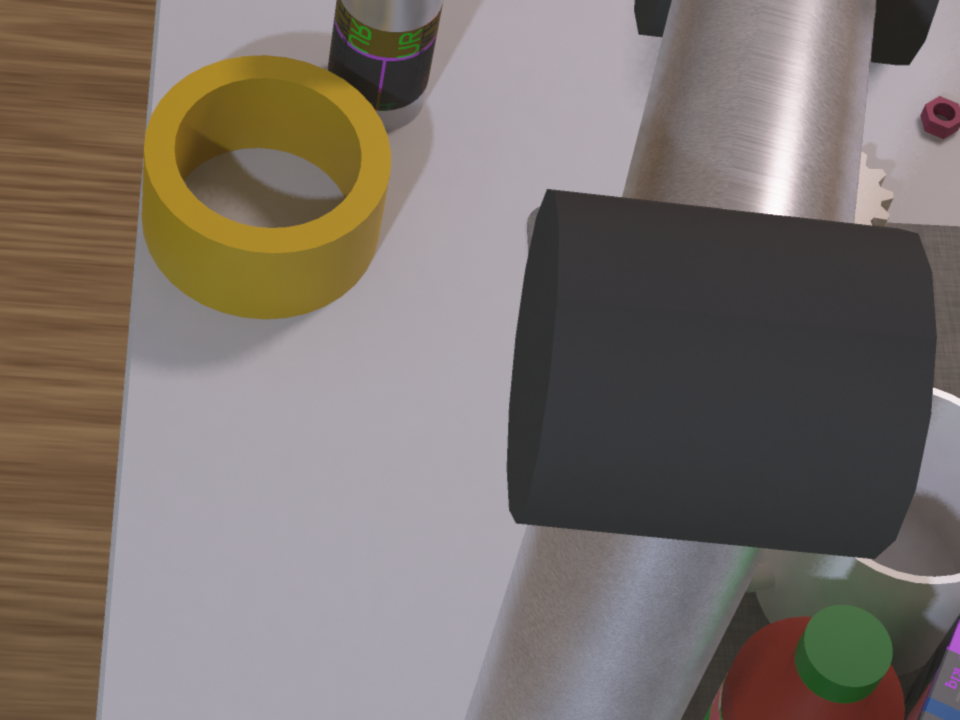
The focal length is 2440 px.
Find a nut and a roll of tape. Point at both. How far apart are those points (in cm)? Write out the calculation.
Nut: at (943, 110), depth ≈ 111.2 cm
Roll of tape: at (278, 121), depth ≈ 103.7 cm
Offset in the image plane ≈ 29.7 cm
Depth offset = 111.2 - 103.7 = 7.5 cm
Total distance = √(offset in the image plane² + depth offset²) = √(29.7² + 7.5²) = 30.6 cm
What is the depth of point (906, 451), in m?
0.453
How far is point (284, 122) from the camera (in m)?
1.037
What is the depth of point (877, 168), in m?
1.093
